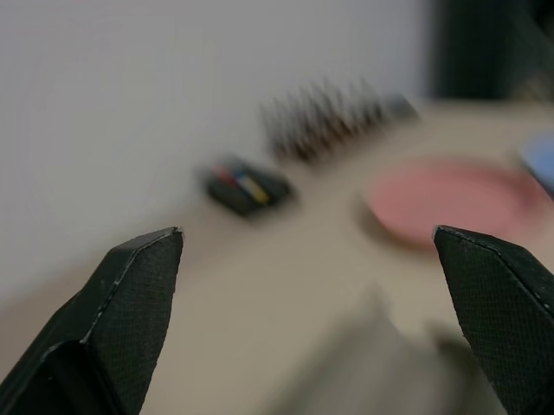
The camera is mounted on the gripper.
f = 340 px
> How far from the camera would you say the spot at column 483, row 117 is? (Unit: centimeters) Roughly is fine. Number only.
79
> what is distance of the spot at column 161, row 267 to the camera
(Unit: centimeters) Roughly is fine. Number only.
9
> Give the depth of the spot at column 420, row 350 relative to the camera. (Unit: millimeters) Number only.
281
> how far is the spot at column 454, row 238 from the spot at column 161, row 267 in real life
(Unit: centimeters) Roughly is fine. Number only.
8
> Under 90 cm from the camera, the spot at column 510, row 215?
Yes.
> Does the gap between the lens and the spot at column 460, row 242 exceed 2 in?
Yes.
